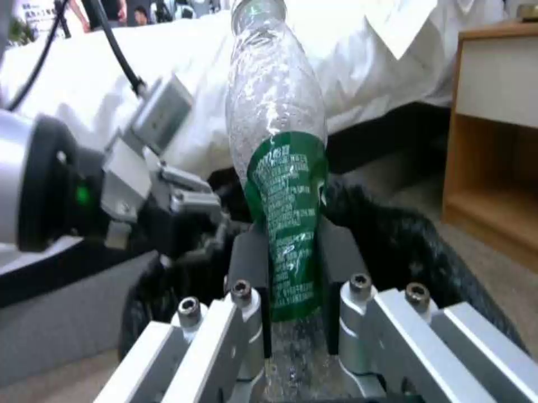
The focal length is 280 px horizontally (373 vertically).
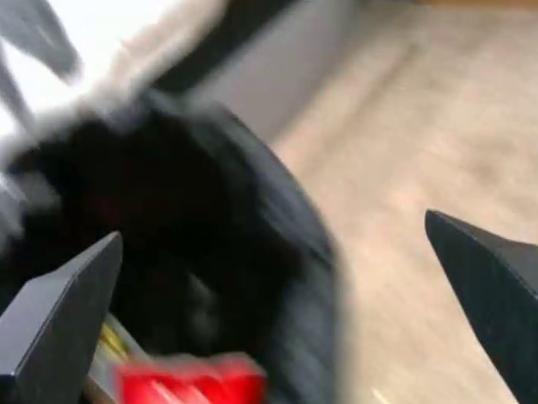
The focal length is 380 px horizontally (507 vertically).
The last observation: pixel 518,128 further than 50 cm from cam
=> Yes.
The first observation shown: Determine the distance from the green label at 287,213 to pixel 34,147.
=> 15.6 cm.
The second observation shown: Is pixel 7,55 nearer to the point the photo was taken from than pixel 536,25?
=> Yes.
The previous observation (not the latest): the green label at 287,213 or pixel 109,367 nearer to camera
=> The green label at 287,213.
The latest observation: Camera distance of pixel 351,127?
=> 88.7 cm.
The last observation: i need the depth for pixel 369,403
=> 50.7 cm.
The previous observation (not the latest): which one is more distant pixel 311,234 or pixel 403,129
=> Pixel 403,129.
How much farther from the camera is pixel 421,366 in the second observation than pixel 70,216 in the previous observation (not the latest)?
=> 34.3 cm.
